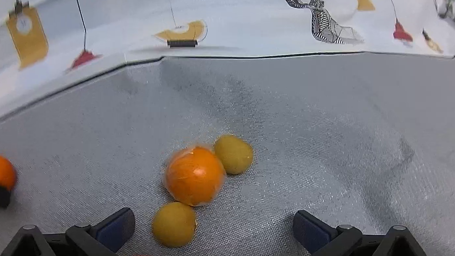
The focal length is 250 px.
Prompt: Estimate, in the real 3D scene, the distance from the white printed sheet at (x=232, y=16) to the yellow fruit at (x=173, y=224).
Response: 276 millimetres

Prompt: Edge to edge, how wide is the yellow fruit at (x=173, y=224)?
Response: 25 millimetres

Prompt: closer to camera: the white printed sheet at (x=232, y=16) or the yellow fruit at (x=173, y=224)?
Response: The yellow fruit

